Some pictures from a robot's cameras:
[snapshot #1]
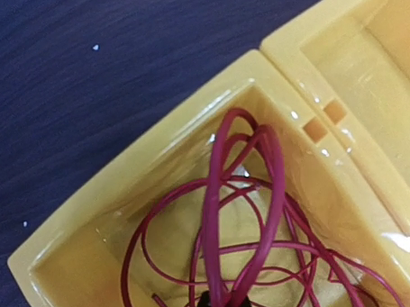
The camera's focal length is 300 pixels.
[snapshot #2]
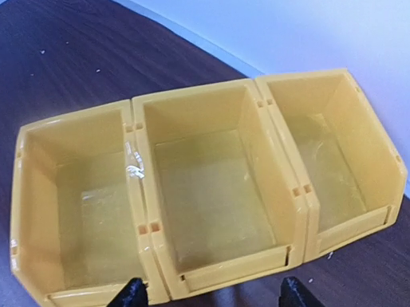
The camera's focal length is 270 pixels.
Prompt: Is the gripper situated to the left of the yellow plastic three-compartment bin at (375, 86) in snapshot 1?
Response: yep

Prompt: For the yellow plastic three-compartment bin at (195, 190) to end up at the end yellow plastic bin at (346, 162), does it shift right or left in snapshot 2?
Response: right

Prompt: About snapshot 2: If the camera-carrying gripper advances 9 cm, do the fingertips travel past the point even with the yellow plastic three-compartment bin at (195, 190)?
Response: nope

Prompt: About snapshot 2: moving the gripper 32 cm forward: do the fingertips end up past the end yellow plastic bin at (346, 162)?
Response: yep

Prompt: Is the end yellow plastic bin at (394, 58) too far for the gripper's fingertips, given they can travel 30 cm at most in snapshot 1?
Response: nope

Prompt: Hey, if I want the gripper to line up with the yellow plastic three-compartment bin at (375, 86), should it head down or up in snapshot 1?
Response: up

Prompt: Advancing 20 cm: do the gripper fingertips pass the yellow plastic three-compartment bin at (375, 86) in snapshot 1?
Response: yep

